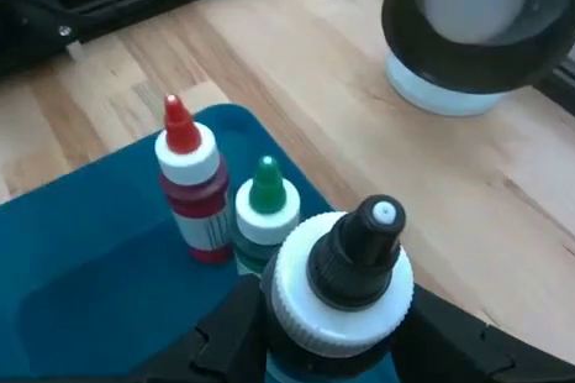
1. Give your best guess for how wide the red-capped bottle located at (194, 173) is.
roughly 3 centimetres
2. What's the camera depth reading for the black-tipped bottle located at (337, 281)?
roughly 7 centimetres
